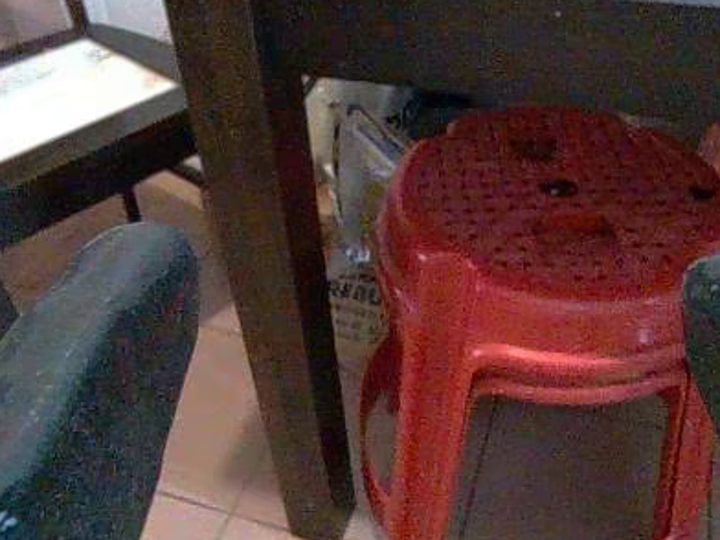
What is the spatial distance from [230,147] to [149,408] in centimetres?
43.6

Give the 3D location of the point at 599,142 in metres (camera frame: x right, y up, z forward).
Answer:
(0.214, 0.114, 0.648)

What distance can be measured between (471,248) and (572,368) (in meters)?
0.111

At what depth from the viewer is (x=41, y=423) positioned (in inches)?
2.51

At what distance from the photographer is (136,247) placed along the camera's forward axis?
90mm

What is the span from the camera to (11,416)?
0.210 feet

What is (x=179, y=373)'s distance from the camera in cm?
9.6

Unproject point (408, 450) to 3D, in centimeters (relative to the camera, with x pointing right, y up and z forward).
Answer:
(4.3, -15.6, 65.7)

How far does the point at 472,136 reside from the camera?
2.188 feet

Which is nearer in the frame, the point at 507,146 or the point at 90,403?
the point at 90,403

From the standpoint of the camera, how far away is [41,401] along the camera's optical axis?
0.065 metres

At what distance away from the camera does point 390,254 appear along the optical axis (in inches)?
24.68

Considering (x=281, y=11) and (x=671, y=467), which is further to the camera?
(x=671, y=467)

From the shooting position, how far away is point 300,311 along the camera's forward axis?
60.5cm

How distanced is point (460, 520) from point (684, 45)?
674 millimetres

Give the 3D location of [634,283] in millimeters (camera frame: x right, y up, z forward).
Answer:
(192, -9, 514)

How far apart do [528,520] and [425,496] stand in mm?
266

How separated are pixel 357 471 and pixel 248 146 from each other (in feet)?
1.790

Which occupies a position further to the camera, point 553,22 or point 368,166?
point 368,166

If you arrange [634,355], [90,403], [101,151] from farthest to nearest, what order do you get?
[101,151]
[634,355]
[90,403]

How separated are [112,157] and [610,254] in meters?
0.525

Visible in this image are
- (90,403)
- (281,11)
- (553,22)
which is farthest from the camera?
(281,11)

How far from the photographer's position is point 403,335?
0.604 m
